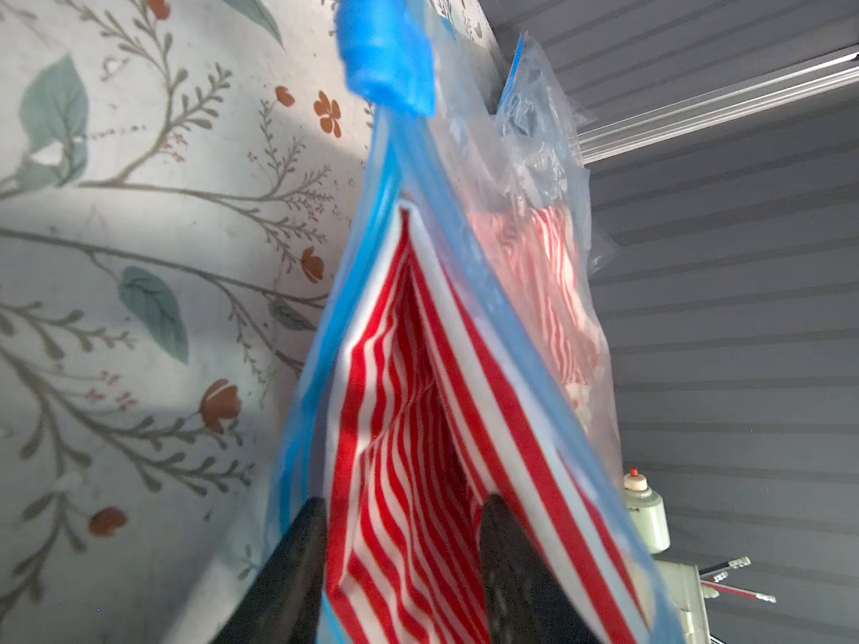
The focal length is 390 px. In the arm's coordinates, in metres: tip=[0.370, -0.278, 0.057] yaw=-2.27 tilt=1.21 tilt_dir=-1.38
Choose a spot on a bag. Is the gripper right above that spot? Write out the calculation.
Bag: pixel (455, 384)
Going straight down, the gripper lands at: (402, 516)
Gap right in the image ≈ -0.009 m (measured parallel to the ground, though from here the point appears right of the landing spot)
Gap up in the image ≈ 0.028 m
Image right, in the arm's axes = (cos(yaw), sin(yaw)) = (cos(-2.27), sin(-2.27)) = (-0.644, -0.765)
Image up, in the arm's axes = (-sin(yaw), cos(yaw)) = (0.765, -0.644)
Move = gap right · image right + gap up · image up = -0.009 · (-0.644, -0.765) + 0.028 · (0.765, -0.644) = (0.027, -0.011) m
Target = tip + move = (0.370, -0.278) + (0.027, -0.011) = (0.397, -0.289) m
Length of the move = √(0.027² + (-0.011)²) = 0.029 m
Lined up (within 0.02 m)? 0.029 ≥ 0.02, so no
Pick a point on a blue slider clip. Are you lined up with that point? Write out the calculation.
Blue slider clip: pixel (381, 38)
Going straight down, the gripper lands at: (402, 516)
Gap right in the image ≈ -0.048 m
Gap up in the image ≈ 0.082 m
Image right, in the arm's axes = (cos(yaw), sin(yaw)) = (cos(-2.27), sin(-2.27)) = (-0.644, -0.765)
Image up, in the arm's axes = (-sin(yaw), cos(yaw)) = (0.765, -0.644)
Move = gap right · image right + gap up · image up = -0.048 · (-0.644, -0.765) + 0.082 · (0.765, -0.644) = (0.094, -0.016) m
Target = tip + move = (0.370, -0.278) + (0.094, -0.016) = (0.464, -0.294) m
Length of the move = √(0.094² + (-0.016)²) = 0.095 m
Lined up (within 0.02 m)? 0.095 ≥ 0.02, so no
